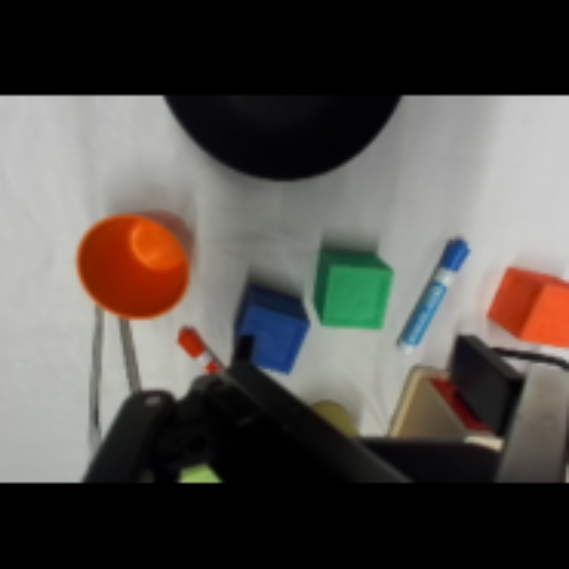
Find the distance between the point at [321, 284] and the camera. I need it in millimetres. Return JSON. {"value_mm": 335}
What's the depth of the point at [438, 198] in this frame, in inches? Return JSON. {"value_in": 13.6}
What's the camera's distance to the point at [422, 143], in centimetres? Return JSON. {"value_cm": 33.1}
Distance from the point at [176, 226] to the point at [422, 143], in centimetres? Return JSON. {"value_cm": 22.4}
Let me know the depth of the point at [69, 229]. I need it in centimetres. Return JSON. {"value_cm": 33.3}
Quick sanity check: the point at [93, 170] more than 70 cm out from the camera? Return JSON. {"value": false}
